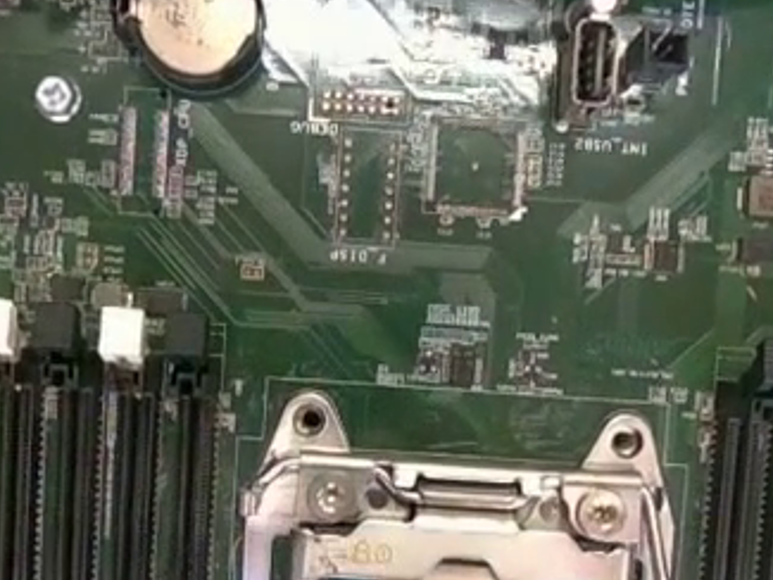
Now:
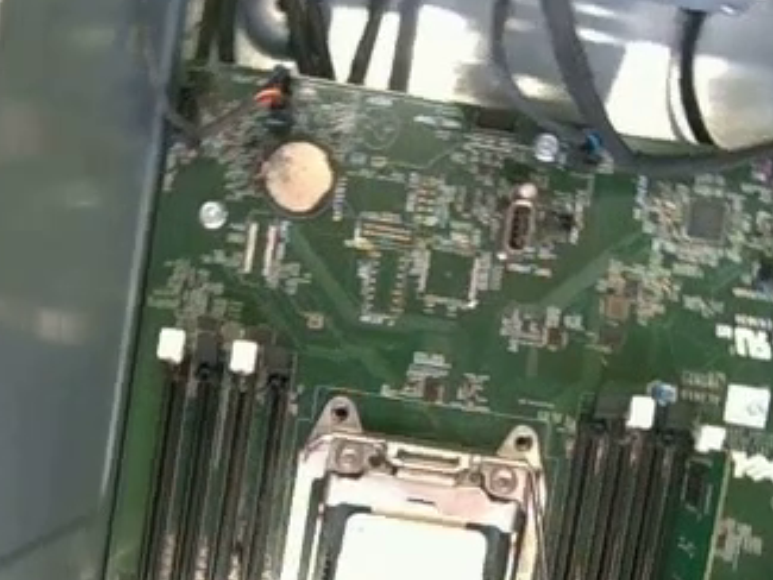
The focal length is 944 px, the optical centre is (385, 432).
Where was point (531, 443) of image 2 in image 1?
[640, 442]
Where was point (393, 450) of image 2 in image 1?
[406, 477]
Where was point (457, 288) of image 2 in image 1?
[491, 189]
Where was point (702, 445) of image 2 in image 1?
out of view
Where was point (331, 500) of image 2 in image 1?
[307, 573]
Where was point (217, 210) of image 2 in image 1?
[65, 90]
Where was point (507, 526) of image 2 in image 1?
out of view
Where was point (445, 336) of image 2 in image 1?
[478, 273]
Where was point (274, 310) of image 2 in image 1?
[181, 254]
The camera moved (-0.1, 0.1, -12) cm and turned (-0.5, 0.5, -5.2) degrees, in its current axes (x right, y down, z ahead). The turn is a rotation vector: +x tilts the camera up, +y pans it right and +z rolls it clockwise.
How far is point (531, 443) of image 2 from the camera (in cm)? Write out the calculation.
Same point in image 1: (640, 442)
Lens distortion: small
Corrected for the turn = (640, 442) rotated by (0.5, -0.5, 5.2) degrees = (630, 456)
Disparity in x = 630 - 531 = 99 px
Pixels from centre = 630 - 385 = 245 px
Depth = (focal length * move right - pixels from centre * move ahead) / disparity = (944 * (-0.1) - 245 * (-12)) / 99 = (-94.4 - (-2940)) / 99 = 2845.6 / 99 = 28.7 cm
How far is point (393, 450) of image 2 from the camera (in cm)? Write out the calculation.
Same point in image 1: (406, 477)
Lens distortion: small
Corrected for the turn = (406, 477) rotated by (0.5, -0.5, 5.2) degrees = (394, 470)
Disparity in y = 470 - 450 = 20 px
Pixels from centre = 470 - 432 = 38 px
Depth = (focal length * move down - pixels from centre * move ahead) / disparity = (944 * 0.1 - 38 * (-12)) / 20 = (94.4 - (-456)) / 20 = 550.4 / 20 = 27.5 cm
